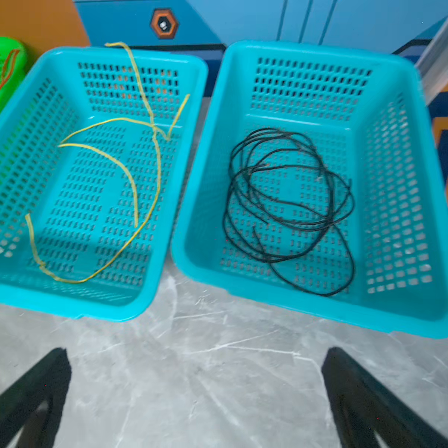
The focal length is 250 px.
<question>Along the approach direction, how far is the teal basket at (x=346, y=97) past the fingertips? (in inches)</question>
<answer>15.0</answer>
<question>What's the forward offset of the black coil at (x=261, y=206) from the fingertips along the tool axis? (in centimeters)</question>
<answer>27.9</answer>
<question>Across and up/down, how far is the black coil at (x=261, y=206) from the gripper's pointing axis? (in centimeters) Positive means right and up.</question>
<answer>+8.7, -6.2</answer>
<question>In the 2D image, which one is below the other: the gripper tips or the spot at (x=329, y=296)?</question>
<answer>the gripper tips</answer>
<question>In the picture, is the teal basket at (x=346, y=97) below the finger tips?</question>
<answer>no</answer>
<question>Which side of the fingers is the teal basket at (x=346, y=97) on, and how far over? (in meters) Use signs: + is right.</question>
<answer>+0.230</answer>
